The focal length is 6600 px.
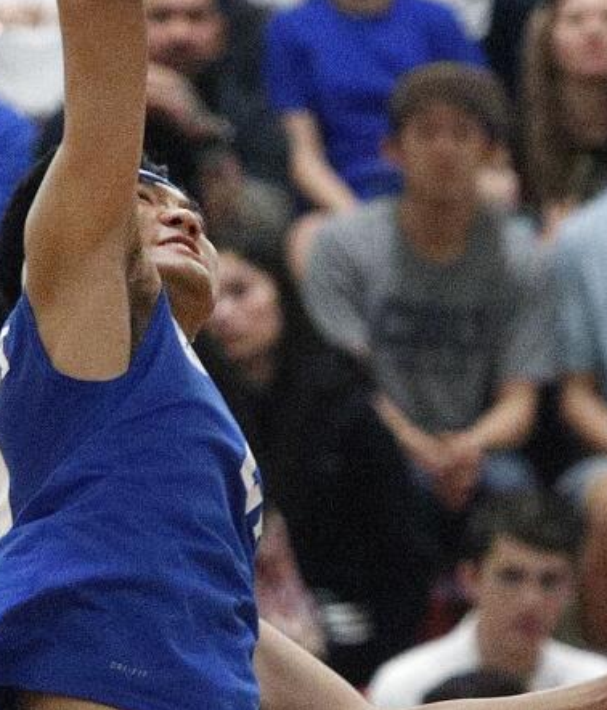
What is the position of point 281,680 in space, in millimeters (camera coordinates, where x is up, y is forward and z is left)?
(-392, 7956, 26)

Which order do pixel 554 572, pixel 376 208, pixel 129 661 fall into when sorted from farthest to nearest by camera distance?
1. pixel 376 208
2. pixel 554 572
3. pixel 129 661

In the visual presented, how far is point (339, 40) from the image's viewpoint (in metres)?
18.9

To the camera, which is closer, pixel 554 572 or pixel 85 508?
pixel 85 508

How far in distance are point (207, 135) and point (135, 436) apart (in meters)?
10.2

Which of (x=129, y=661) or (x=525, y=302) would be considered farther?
(x=525, y=302)

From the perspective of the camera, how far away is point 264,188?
1774 cm

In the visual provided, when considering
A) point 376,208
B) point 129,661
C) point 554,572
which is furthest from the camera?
point 376,208

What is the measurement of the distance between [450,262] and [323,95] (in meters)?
1.62

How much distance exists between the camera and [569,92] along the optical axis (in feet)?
59.8

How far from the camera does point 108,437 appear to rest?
23.4 ft

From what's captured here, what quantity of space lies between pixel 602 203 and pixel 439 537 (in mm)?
1423

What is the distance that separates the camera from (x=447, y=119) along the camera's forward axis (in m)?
17.1

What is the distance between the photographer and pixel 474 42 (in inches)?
766

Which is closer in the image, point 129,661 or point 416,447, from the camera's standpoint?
point 129,661

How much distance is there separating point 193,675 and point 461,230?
1027 cm

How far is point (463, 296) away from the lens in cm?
1726

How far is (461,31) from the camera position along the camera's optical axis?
1918cm

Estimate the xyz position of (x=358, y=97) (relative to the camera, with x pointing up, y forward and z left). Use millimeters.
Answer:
(737, 18856, -158)

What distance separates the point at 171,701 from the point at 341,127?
468 inches

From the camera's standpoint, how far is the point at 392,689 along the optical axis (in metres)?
14.7

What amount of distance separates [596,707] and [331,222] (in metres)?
9.92

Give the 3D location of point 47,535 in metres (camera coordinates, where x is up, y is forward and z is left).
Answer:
(-0.20, 7.13, 0.28)
